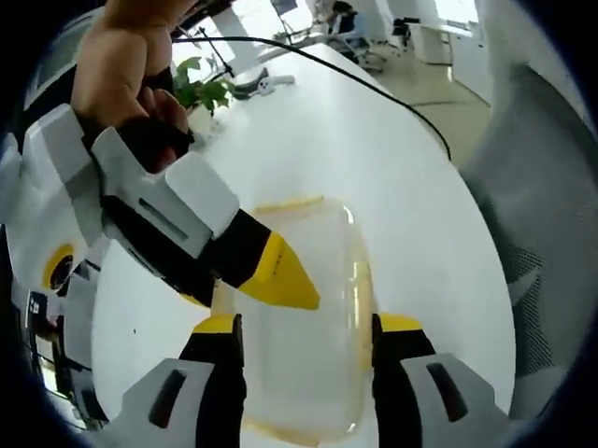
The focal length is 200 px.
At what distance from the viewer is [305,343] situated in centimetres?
16.5

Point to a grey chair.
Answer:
(533, 205)

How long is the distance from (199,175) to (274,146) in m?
0.32

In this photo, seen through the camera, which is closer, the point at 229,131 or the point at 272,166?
the point at 272,166

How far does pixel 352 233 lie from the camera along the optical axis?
8.16 inches

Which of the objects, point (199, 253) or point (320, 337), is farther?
point (320, 337)

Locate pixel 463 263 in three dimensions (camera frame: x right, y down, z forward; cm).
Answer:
(15.6, 3.8, 14.5)

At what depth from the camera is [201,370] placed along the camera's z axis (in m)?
0.05

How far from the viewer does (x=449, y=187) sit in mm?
188

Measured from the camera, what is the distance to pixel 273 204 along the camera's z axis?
0.27 metres

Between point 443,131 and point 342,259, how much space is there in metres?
1.78

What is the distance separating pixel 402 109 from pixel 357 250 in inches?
11.22

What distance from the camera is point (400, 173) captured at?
0.22 metres

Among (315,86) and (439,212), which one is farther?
(315,86)

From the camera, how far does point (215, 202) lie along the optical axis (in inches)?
2.61

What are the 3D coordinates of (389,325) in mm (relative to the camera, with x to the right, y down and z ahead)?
(41, 48, 80)

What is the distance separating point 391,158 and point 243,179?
0.797 ft

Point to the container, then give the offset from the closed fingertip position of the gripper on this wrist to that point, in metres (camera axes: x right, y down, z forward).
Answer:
[306, 364], offset (0.005, 0.081, 0.029)

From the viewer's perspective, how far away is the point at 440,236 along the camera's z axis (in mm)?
168
